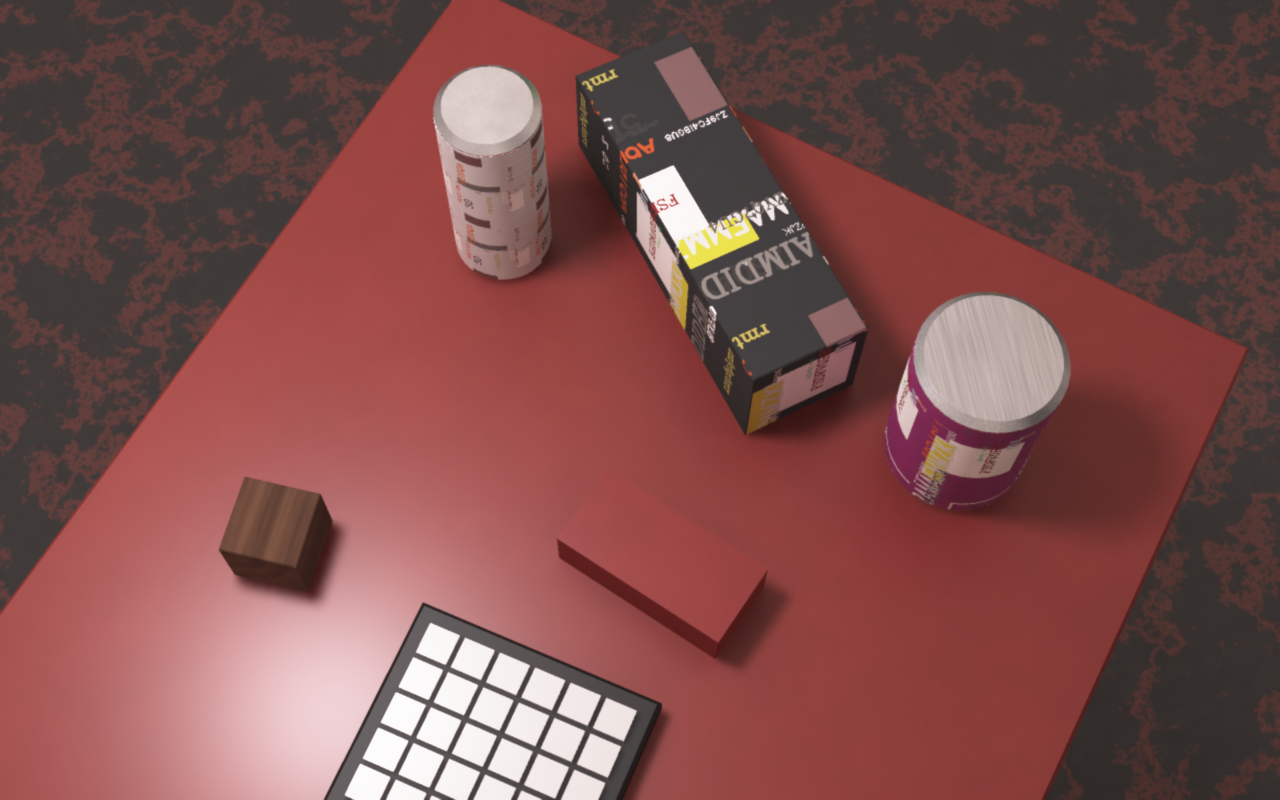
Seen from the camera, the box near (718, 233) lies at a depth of 0.884m.
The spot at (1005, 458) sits 0.831m from the camera.
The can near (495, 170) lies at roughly 0.843m from the camera.
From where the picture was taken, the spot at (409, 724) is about 0.830m away.
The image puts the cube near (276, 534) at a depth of 0.846m.
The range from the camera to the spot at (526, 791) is 0.820m.
